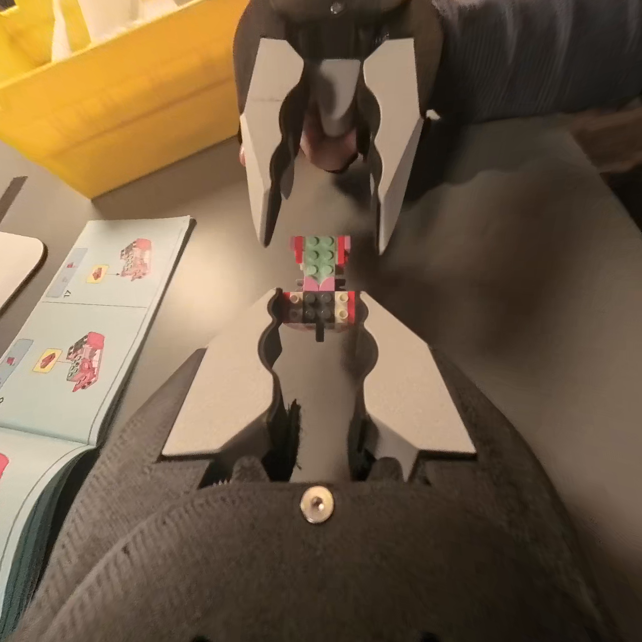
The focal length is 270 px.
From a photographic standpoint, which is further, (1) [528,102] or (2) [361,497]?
(1) [528,102]

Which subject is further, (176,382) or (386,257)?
(386,257)

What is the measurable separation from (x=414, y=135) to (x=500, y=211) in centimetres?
11.5

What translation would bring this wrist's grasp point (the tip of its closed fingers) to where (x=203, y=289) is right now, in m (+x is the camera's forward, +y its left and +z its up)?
(0.066, 0.095, 0.010)

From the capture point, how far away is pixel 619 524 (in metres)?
0.120

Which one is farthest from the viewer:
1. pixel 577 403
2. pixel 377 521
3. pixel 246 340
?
pixel 577 403

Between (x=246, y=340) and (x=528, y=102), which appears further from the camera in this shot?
(x=528, y=102)

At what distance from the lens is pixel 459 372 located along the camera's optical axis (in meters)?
0.084

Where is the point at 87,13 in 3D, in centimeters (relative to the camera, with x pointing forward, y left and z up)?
(24.9, 21.5, 28.4)

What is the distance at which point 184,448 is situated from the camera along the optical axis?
0.207ft

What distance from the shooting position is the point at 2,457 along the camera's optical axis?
6.46 inches

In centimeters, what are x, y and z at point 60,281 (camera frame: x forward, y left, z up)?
(25.0, 24.2, 3.6)

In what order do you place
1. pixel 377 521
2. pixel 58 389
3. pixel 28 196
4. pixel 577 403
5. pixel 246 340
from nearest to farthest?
pixel 377 521
pixel 246 340
pixel 577 403
pixel 58 389
pixel 28 196

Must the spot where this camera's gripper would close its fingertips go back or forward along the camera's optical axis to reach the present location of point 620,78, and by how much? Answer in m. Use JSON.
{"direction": "forward", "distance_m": 0.049}

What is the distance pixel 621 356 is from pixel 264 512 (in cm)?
20.1

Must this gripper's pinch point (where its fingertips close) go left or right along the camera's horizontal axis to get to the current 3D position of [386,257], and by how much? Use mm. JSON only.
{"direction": "right", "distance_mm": 49}

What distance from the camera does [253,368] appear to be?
3.36 inches

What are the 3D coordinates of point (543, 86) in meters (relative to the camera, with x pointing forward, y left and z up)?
(0.203, -0.168, 0.177)

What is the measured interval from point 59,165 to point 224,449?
1.139ft

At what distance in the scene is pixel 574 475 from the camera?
0.130 meters

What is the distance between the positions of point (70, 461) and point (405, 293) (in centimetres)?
23.5

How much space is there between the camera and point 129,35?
202mm

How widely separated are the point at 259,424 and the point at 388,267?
158 mm

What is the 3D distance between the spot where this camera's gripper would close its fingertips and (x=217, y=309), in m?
0.098

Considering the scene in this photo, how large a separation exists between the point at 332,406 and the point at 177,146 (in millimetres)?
307

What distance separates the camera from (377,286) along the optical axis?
192mm

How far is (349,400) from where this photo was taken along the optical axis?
163mm
